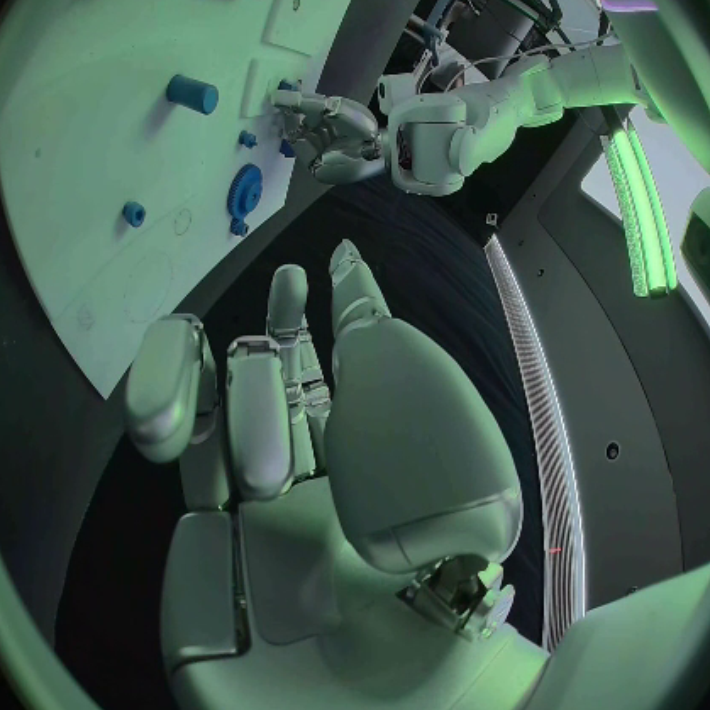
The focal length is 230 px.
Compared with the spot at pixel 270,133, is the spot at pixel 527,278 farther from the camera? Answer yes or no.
Yes.
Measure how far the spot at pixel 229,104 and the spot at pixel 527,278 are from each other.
2.54 metres.
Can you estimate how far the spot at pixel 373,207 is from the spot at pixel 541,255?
1.75 metres.
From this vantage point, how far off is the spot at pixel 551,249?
1.63 metres.
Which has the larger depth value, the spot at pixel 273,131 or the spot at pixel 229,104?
The spot at pixel 273,131.
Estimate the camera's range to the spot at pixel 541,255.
1.75 metres.
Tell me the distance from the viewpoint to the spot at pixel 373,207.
1.53 metres.
